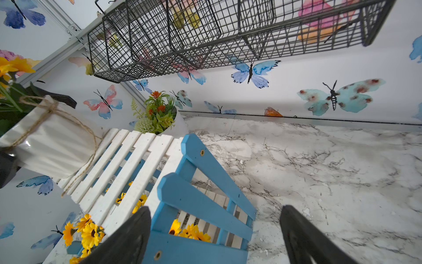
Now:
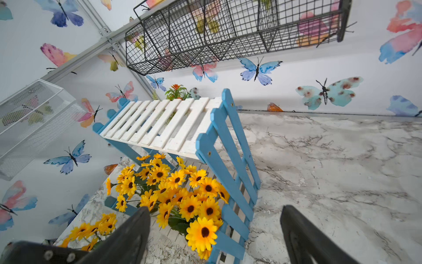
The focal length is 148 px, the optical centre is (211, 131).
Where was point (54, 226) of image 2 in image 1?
[38, 249]
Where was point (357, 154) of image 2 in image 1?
[376, 179]
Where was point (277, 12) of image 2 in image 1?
[271, 0]
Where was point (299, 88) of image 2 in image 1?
[301, 92]
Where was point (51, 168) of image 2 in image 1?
[26, 190]
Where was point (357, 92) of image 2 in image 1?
[375, 97]
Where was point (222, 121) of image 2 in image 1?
[183, 188]
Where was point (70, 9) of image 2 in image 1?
[27, 6]
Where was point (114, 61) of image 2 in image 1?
[90, 63]
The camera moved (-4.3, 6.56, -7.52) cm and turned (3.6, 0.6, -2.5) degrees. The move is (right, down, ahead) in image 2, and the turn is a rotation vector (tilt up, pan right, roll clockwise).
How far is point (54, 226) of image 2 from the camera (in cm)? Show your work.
Match in image 1: (38, 249)
Lens distortion: small, but non-square pixels can throw off triangulation
Depth by eye ≈ 60.3 cm
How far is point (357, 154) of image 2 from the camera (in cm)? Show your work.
Match in image 1: (376, 179)
Lens distortion: small
Corrected for the turn = (376, 179) rotated by (-3.6, -0.6, 2.5) degrees = (374, 196)
Parallax in y = 196 − 154 = 42 px
Pixels from centre = 196 − 131 = 65 px
Depth = (focal length × move down − pixels from centre × move ahead) / parallax = (148 × 6.56 − 65 × (-7.52)) / 42 = (970.88 − (-488.8)) / 42 = 1459.68 / 42 = 34.8 cm
